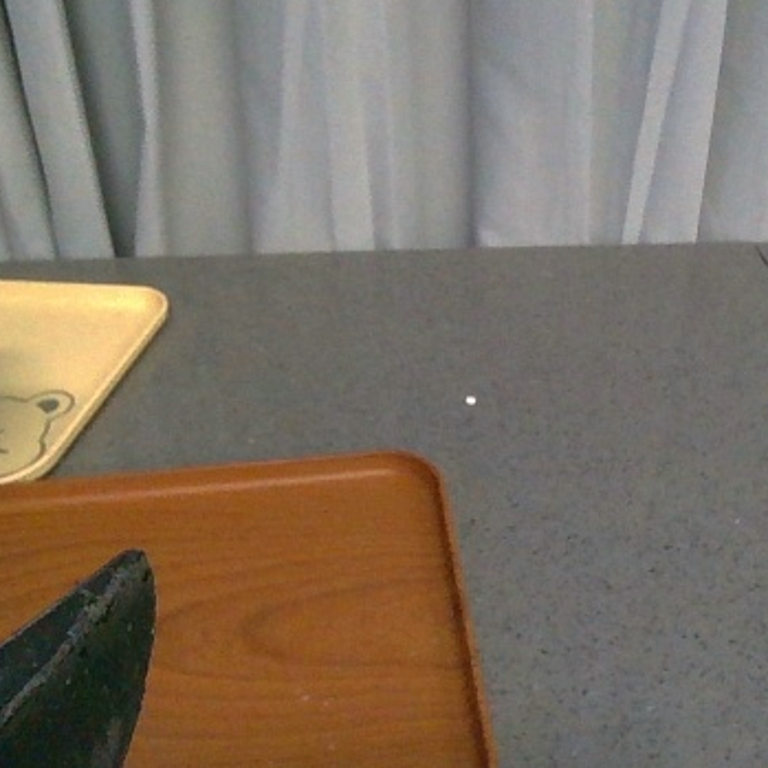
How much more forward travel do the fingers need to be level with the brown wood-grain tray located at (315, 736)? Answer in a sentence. The brown wood-grain tray located at (315, 736) lies ahead of the gripper tips, along the gripper axis, by 15.4 centimeters.
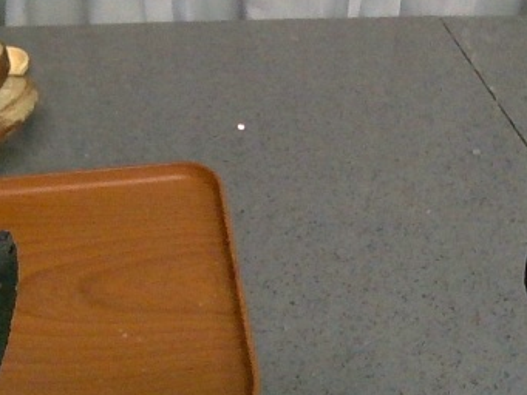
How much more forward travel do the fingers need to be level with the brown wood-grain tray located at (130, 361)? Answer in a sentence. The brown wood-grain tray located at (130, 361) lies ahead of the gripper tips, along the gripper axis, by 15.4 centimeters.
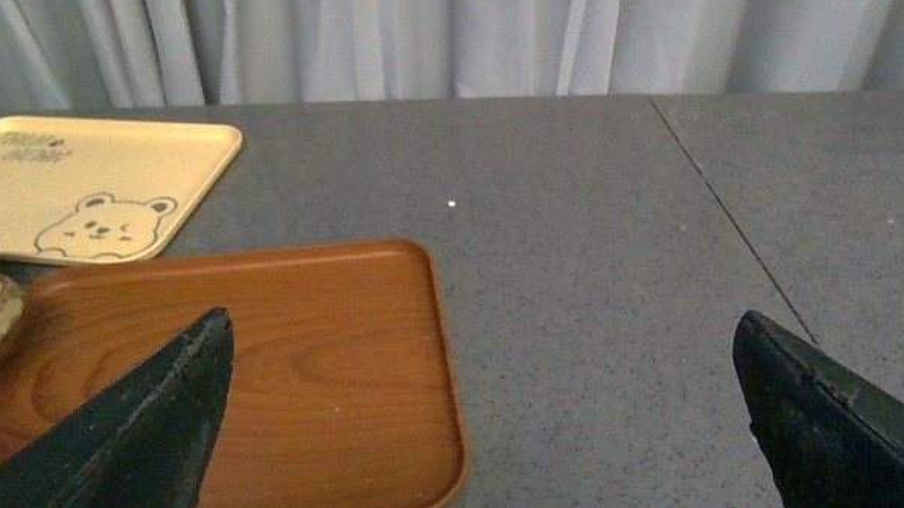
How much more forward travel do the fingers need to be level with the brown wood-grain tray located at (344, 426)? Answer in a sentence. The brown wood-grain tray located at (344, 426) lies ahead of the gripper tips, along the gripper axis, by 16.0 centimeters.
